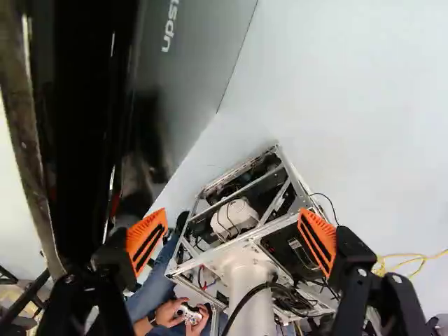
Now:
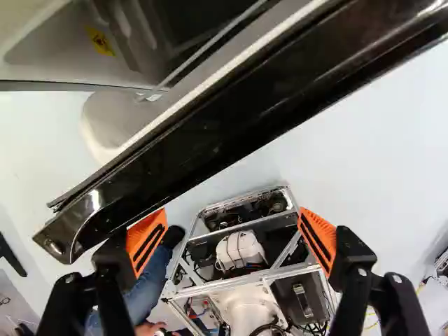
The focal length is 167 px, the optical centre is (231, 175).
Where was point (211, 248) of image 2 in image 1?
[209, 222]
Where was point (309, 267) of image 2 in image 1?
[291, 217]
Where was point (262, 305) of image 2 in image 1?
[256, 264]
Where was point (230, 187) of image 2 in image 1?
[223, 162]
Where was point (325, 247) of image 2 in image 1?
on the gripper
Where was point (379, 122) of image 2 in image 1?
[367, 39]
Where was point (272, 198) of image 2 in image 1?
[266, 161]
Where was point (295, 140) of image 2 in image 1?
[275, 91]
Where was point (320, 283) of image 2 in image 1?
hidden
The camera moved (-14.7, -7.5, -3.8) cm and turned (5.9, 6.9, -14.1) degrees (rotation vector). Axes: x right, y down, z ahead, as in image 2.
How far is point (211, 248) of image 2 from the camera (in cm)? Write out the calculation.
Match in image 1: (209, 222)
Lens distortion: small
Without the rotation = (209, 222) rotated by (-5.9, -6.9, 14.1) degrees = (173, 233)
Disparity in x = 173 - 211 = -38 px
Pixels from centre = 173 - 231 = -58 px
Depth = (focal length * move right - pixels from centre * move ahead) / disparity = (167 * (-14.7) - (-58) * (-3.8)) / (-38) = (-2454.9 - 220.4) / (-38) = -2675.3 / (-38) = 70.4 cm
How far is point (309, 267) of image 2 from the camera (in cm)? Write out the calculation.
Match in image 1: (291, 217)
Lens distortion: small
Without the rotation = (291, 217) rotated by (-5.9, -6.9, 14.1) degrees = (257, 245)
Disparity in x = 257 - 309 = -52 px
Pixels from centre = 257 - 231 = 26 px
Depth = (focal length * move right - pixels from centre * move ahead) / disparity = (167 * (-14.7) - 26 * (-3.8)) / (-52) = (-2454.9 - (-98.8)) / (-52) = -2356.1 / (-52) = 45.3 cm
